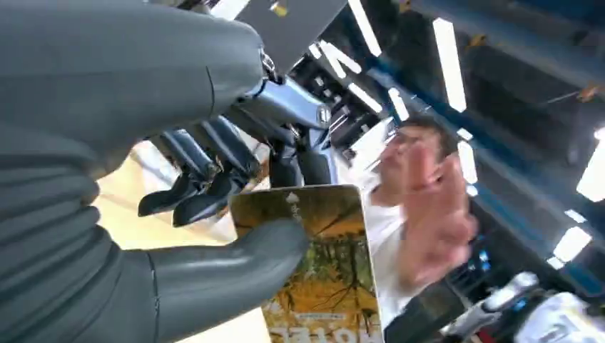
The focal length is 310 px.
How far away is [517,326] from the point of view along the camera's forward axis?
1.567 meters

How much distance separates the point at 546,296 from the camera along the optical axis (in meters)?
1.589

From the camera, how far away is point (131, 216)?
1.297ft

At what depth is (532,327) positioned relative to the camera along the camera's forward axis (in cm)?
151.5

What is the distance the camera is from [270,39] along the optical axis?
0.632m

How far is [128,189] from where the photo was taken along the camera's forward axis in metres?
0.423

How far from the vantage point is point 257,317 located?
46.9cm

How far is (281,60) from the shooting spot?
58.8cm
